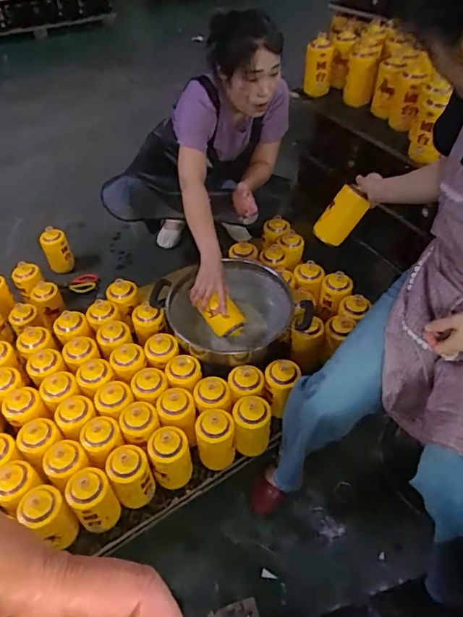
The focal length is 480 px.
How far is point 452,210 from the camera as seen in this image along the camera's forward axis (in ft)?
2.587

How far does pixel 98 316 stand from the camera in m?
1.334

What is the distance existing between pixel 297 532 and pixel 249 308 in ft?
1.941

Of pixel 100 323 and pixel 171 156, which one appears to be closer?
pixel 100 323

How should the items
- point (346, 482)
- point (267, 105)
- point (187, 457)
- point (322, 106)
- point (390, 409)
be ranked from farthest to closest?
point (322, 106)
point (267, 105)
point (346, 482)
point (187, 457)
point (390, 409)

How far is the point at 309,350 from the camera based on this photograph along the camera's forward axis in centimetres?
134.0

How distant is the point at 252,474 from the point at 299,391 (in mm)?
433

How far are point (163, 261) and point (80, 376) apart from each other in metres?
0.877

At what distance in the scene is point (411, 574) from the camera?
3.599ft

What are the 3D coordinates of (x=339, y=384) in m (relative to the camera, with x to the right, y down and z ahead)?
(0.211, 0.149, 0.932)

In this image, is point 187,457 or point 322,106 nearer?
point 187,457

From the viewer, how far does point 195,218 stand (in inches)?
60.15

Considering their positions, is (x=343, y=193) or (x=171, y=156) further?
(x=171, y=156)

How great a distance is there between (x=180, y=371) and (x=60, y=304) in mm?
643

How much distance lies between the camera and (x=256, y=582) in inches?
43.96

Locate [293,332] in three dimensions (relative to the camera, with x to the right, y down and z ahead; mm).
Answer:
(165, 65, 1273)

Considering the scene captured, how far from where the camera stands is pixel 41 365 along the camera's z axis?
1.216 m

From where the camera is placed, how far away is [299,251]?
1.517m

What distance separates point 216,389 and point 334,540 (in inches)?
19.46

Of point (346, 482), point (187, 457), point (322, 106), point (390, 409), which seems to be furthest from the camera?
point (322, 106)

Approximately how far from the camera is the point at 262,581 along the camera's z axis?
3.664 feet

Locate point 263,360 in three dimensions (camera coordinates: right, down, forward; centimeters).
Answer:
(9.1, 14.8, 134.8)

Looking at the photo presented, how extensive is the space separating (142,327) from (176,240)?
748 millimetres
